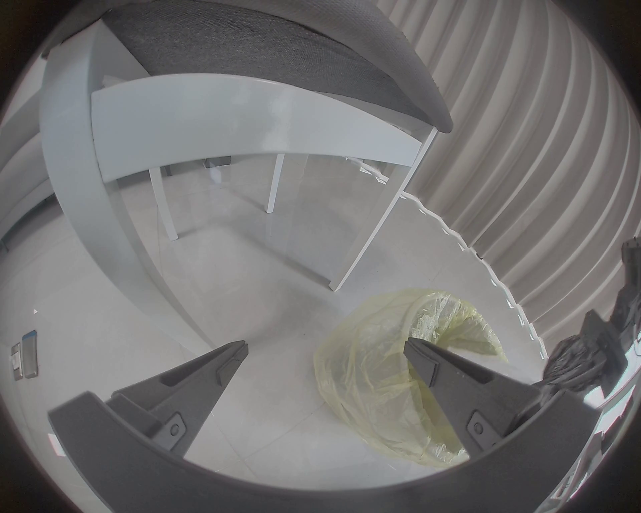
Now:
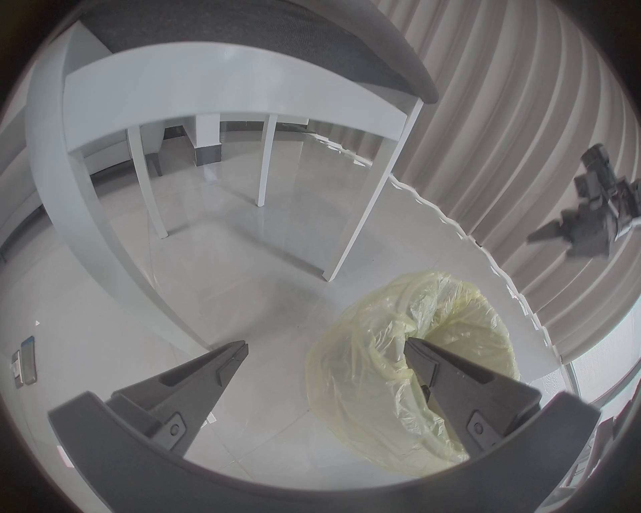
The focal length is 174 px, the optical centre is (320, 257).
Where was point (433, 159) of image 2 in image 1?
[438, 170]
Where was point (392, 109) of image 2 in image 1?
[407, 137]
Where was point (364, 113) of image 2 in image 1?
[384, 146]
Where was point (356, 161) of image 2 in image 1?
[362, 169]
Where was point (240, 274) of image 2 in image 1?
[249, 280]
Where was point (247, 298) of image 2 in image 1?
[256, 304]
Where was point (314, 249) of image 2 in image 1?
[321, 258]
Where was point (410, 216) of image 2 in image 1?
[413, 227]
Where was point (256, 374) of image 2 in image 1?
[264, 378]
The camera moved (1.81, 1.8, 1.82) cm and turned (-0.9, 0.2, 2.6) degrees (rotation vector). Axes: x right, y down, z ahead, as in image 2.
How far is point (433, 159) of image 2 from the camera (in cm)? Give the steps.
In image 1: (438, 170)
Lens distortion: too large to triangulate
Depth by eye ≈ 100.2 cm
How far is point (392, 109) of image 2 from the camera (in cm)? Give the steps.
In image 1: (407, 137)
Lens distortion: too large to triangulate
Depth by eye ≈ 15.1 cm
